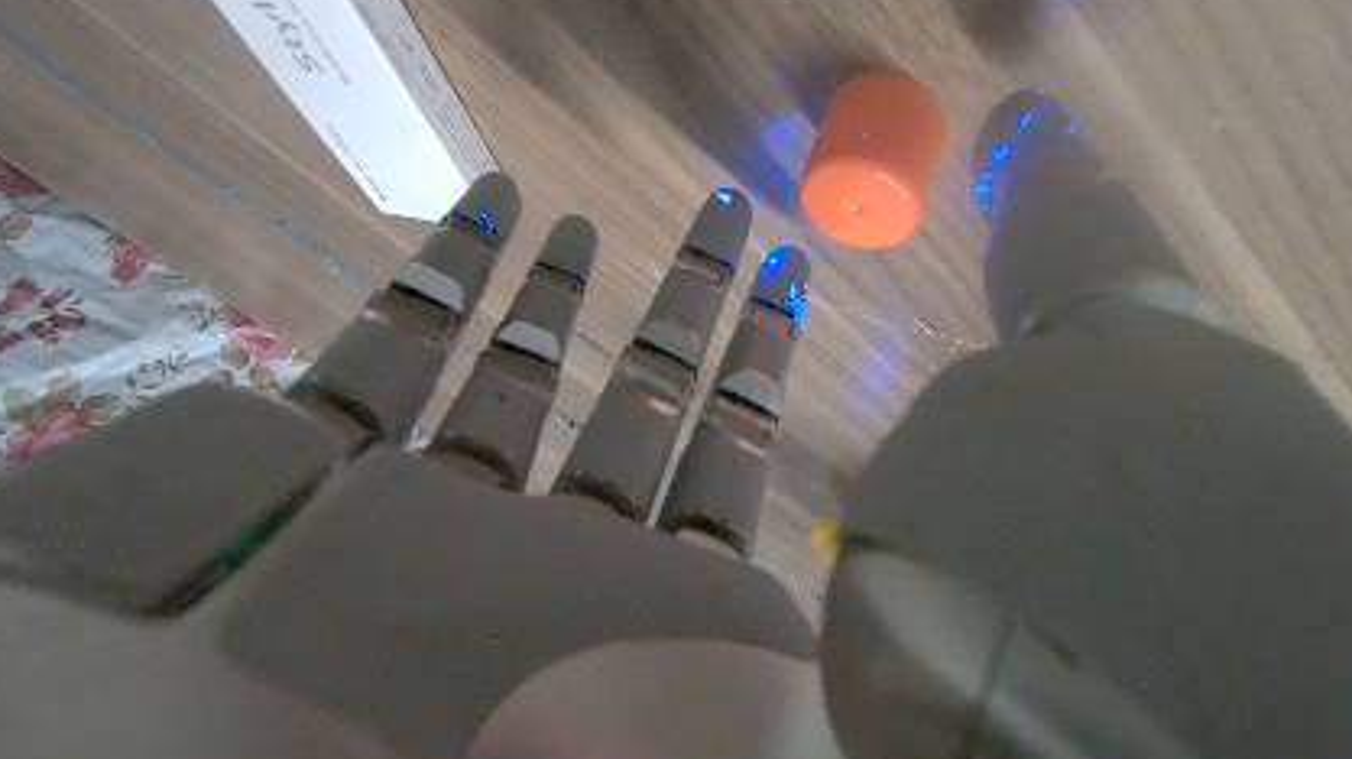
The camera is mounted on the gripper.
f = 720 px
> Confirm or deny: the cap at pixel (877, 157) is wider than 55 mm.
No
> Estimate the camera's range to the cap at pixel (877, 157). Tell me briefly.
I'd say 142 mm.
